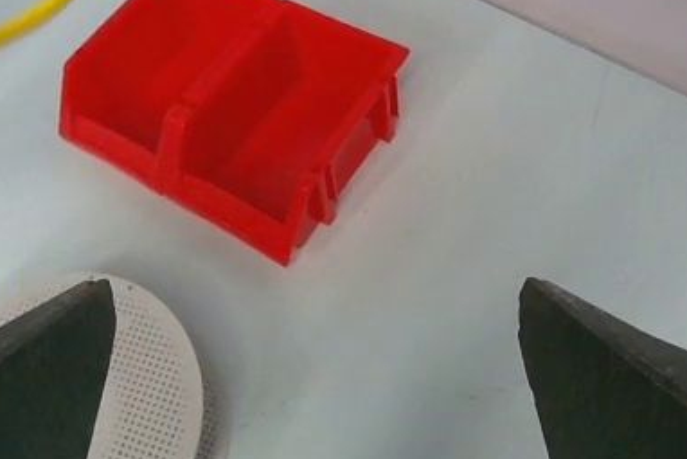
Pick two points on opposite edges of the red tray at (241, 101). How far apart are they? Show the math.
Physical size: about 18.2 cm
Edge pixels: (172, 198), (286, 0)
Size in pixels = sqrt((286 - 172)^2 + (198 - 0)^2) = 228 px
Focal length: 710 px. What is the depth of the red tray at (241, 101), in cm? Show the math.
Depth = focal length * physical size / size in pixels = 710 * 18.2 / 228 = 56.7 cm
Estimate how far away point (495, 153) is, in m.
0.563
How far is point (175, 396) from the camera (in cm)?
43.1
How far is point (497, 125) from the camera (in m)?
0.576
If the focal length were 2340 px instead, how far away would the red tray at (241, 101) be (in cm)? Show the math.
Depth = focal length * physical size / size in pixels = 2340 * 18.2 / 228 = 186.8 cm
